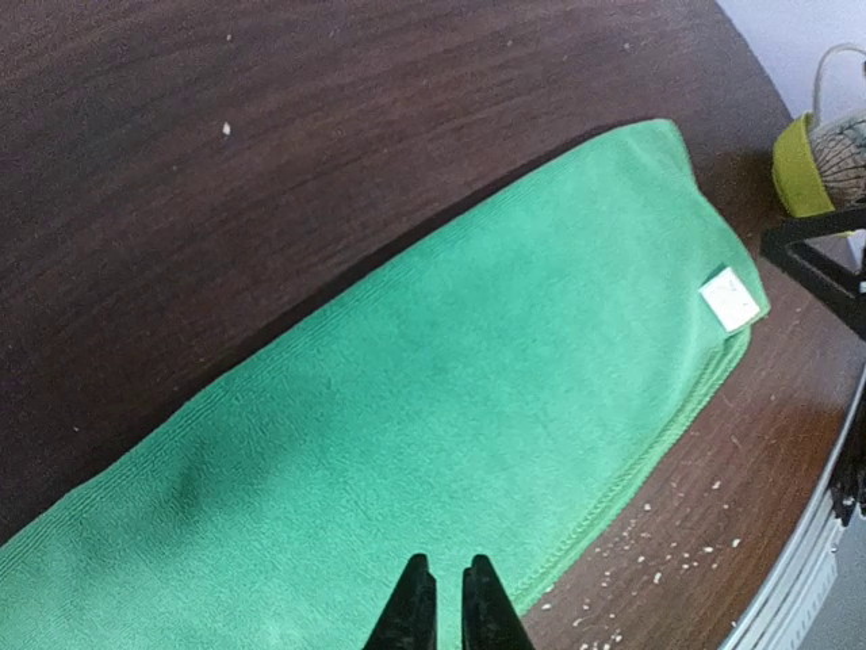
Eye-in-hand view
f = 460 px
is the yellow-green bowl located at (799,183) closer to the camera than the green towel located at (485,398) or farther? one word please

Farther

For the small white label, the stationary target, which direction must the green towel located at (485,398) be moved horizontally in the image?

Right

If the yellow-green bowl located at (799,183) stays put, which way does the green towel located at (485,398) go to reach it, right or left?

Right

